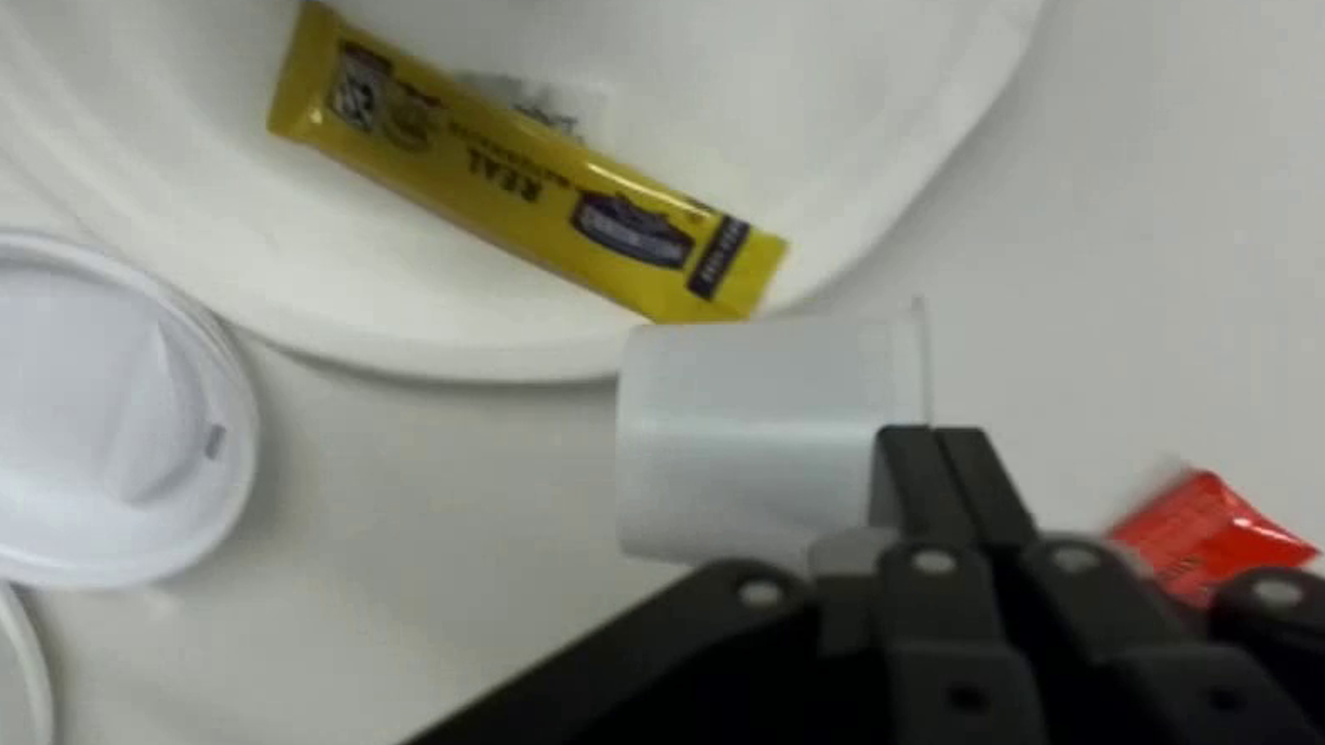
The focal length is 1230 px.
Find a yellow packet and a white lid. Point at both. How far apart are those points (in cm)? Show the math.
Yellow packet: pixel (527, 172), depth ~ 25.3 cm
White lid: pixel (32, 407), depth ~ 28.3 cm
Difference across the image ~ 12.8 cm
Depth difference = 28.3 - 25.3 = 3.0 cm
Straight-line distance = sqrt(difference across the image**2 + depth difference**2) = sqrt(12.8**2 + 3.0**2) = 13.1 cm
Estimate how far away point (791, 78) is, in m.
0.251
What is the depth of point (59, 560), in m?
0.296
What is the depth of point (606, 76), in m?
0.252
